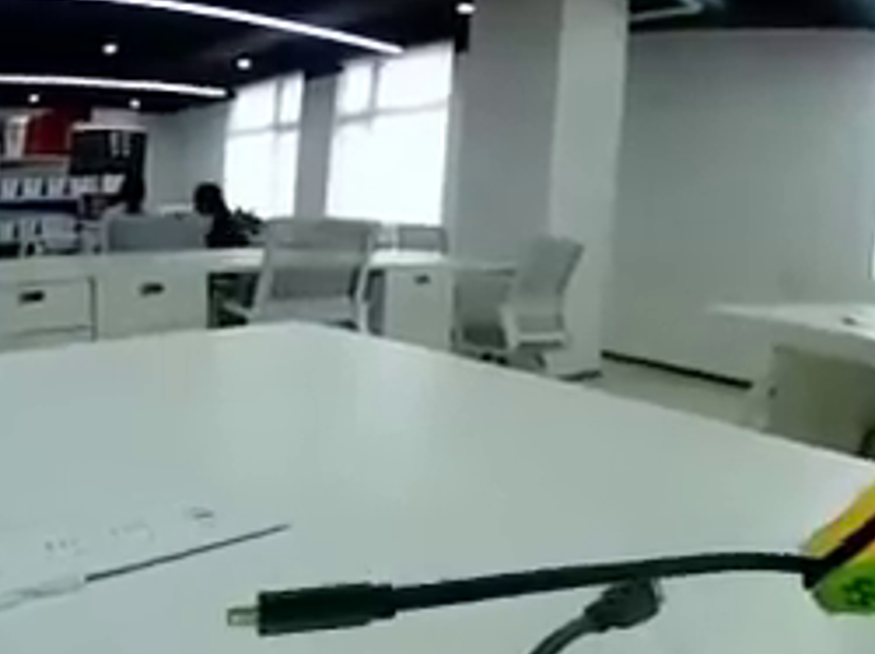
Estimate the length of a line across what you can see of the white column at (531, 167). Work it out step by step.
True size ≈ 97.8 cm
Opposite edges: (453, 162), (614, 174)
Apparent size = √((614 − 453)² + (174 − 162)²) = 161 px
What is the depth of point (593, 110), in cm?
408.6
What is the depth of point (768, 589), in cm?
33.5
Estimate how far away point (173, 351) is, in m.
0.79
